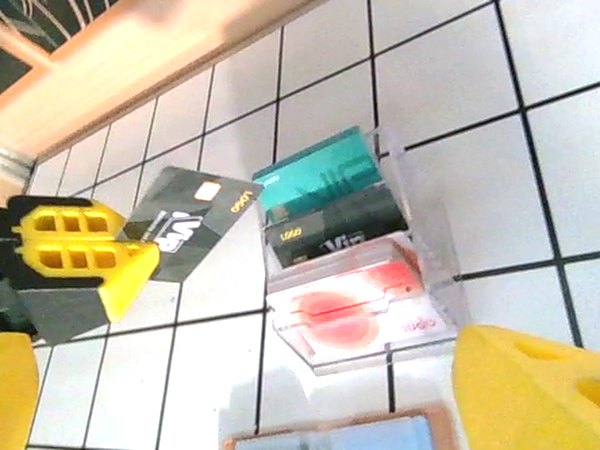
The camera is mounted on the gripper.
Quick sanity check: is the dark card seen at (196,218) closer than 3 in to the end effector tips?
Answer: No
